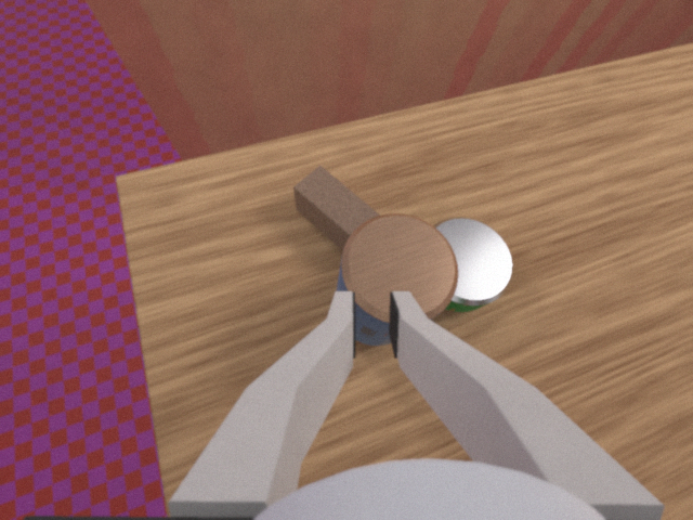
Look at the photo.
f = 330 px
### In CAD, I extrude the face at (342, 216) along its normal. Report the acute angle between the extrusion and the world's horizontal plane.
90 deg.

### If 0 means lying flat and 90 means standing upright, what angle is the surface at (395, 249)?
0 deg.

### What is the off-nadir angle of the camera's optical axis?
22 deg.

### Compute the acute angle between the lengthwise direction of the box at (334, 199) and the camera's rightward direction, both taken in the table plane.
43 deg.

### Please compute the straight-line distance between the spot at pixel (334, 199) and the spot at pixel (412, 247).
11.1 centimetres.

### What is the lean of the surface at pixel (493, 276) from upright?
90 deg.

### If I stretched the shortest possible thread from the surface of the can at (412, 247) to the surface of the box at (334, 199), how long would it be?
0.4 centimetres.

